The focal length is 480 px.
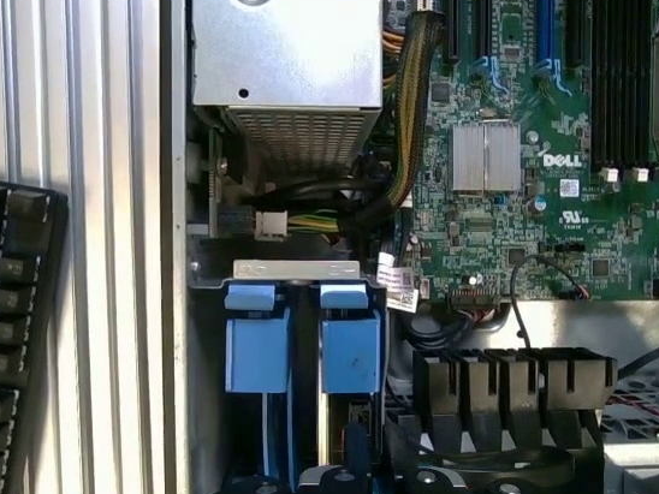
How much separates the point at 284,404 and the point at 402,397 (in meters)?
0.115

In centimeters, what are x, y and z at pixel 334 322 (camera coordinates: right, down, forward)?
(0.2, 2.7, 16.5)

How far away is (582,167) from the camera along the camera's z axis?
12.06 inches

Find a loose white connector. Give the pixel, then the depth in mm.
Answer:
(272,222), 216 mm

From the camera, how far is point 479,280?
11.93 inches

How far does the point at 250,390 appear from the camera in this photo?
164 millimetres

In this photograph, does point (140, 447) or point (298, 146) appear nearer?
point (298, 146)

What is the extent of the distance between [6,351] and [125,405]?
0.267ft

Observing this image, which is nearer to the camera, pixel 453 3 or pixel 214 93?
pixel 214 93

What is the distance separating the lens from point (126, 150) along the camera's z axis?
12.59 inches

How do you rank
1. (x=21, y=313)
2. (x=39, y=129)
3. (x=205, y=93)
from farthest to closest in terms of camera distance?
(x=39, y=129), (x=21, y=313), (x=205, y=93)

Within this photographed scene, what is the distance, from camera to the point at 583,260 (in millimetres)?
307

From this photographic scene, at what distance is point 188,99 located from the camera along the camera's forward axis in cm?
15.3

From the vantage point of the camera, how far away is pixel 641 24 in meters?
0.304

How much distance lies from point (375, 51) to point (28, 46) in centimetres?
27.5

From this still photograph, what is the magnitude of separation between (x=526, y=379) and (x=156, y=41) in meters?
0.308

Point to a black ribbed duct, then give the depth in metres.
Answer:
(512, 384), 0.231 metres

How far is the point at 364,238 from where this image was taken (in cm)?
27.8

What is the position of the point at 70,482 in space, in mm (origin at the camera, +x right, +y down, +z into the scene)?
(-178, 162, 321)
